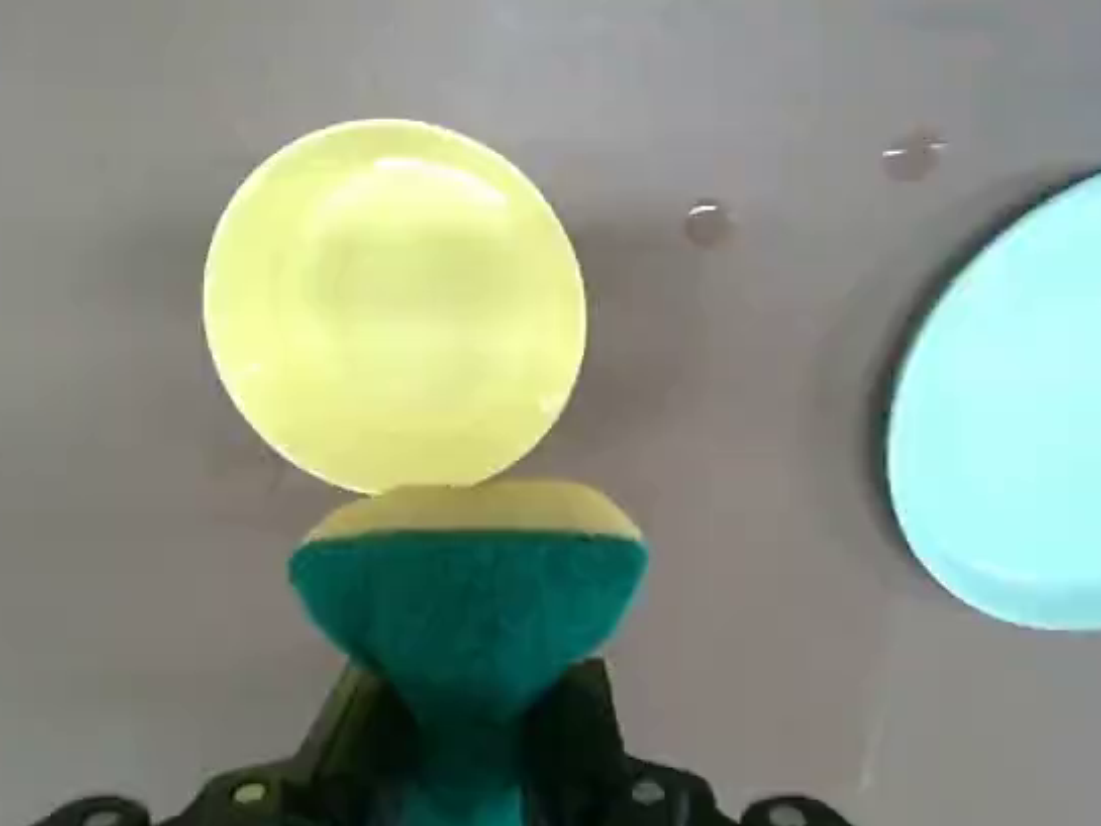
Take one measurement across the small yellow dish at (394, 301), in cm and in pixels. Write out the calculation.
Real span ~ 12.1 cm
Edge pixels: (204, 324), (582, 286)
Span in pixels = sqrt((582 - 204)**2 + (324 - 286)**2) = 380 px
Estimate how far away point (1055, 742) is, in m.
0.363
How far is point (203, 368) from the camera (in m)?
0.297
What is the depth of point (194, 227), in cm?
27.9
